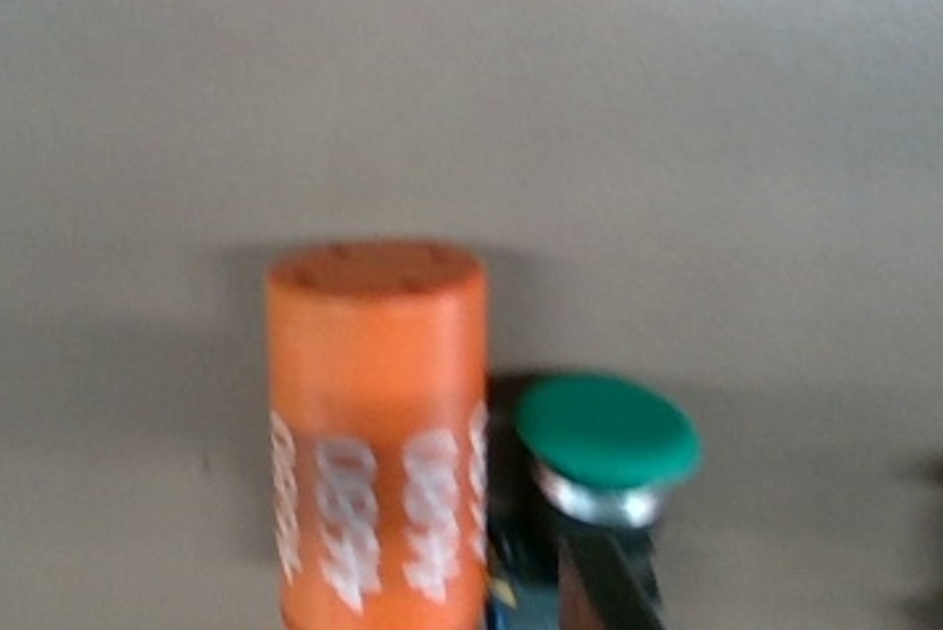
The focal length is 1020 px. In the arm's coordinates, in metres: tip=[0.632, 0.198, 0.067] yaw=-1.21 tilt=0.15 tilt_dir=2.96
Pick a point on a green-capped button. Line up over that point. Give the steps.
Green-capped button: at (601, 436)
Spot straight below the gripper: (297, 449)
Gap right in the image ≈ 0.062 m
Gap up in the image ≈ -0.004 m
Image right, in the arm's axes = (cos(yaw), sin(yaw)) = (cos(-1.21), sin(-1.21)) = (0.353, -0.936)
Image up, in the arm's axes = (-sin(yaw), cos(yaw)) = (0.936, 0.353)
Move = gap right · image right + gap up · image up = 0.062 · (0.353, -0.936) + (-0.004) · (0.936, 0.353) = (0.018, -0.059) m
New position = tip + move = (0.632, 0.198) + (0.018, -0.059) = (0.650, 0.139) m
Distance to move = √(0.018² + (-0.059)²) = 0.062 m
Lined up to begin with (within 0.02 m)? 0.062 ≥ 0.02, so no
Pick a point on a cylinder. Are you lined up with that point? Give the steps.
Cylinder: at (380, 457)
Spot straight below the gripper: (297, 449)
Gap right in the image ≈ 0.016 m
Gap up in the image ≈ 0.000 m
Image right, in the arm's axes = (cos(yaw), sin(yaw)) = (cos(-1.21), sin(-1.21)) = (0.353, -0.936)
Image up, in the arm's axes = (-sin(yaw), cos(yaw)) = (0.936, 0.353)
Move = gap right · image right + gap up · image up = 0.016 · (0.353, -0.936) + 0.000 · (0.936, 0.353) = (0.006, -0.015) m
New position = tip + move = (0.632, 0.198) + (0.006, -0.015) = (0.638, 0.183) m
Distance to move = √(0.006² + (-0.015)²) = 0.016 m
Lined up (within 0.02 m)? 0.016 < 0.02, so yes
